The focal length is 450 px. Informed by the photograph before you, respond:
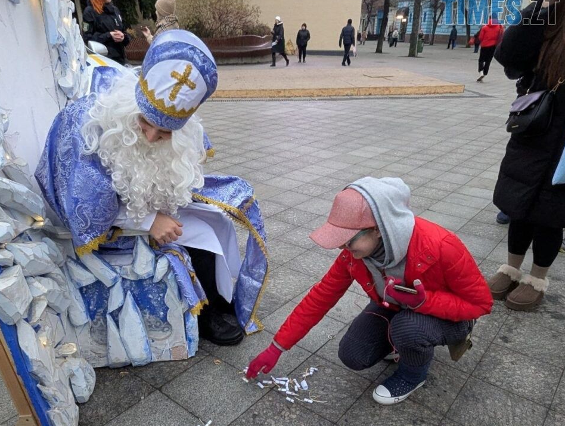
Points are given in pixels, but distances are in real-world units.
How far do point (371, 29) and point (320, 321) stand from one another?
172 feet

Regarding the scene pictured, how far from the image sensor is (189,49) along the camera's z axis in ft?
5.02

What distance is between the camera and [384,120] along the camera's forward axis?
7.77 metres

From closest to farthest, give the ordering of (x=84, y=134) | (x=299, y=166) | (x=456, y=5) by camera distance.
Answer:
(x=84, y=134)
(x=299, y=166)
(x=456, y=5)

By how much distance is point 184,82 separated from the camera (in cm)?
154

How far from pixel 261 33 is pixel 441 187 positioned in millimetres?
16053

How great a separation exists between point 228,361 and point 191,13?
17615 millimetres

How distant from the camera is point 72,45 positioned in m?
2.08

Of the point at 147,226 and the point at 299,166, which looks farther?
the point at 299,166

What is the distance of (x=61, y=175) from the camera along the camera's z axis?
1687mm

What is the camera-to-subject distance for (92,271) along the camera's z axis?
6.15ft

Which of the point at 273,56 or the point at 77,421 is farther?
the point at 273,56

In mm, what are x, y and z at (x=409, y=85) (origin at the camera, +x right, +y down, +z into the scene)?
(2947, -2962, 10520)

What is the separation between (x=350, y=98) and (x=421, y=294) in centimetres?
885

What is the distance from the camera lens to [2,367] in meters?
1.47

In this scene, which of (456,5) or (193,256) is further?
(456,5)

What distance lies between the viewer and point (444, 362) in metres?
2.15

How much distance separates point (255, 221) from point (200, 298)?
447 millimetres

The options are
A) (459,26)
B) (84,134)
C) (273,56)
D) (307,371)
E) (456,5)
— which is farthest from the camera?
(459,26)

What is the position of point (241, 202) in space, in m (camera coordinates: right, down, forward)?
(-0.19, -0.05, 2.10)

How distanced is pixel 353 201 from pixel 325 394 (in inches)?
36.3

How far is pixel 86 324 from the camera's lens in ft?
6.39

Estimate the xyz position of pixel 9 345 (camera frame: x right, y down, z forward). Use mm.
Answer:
(-882, 428, 1440)
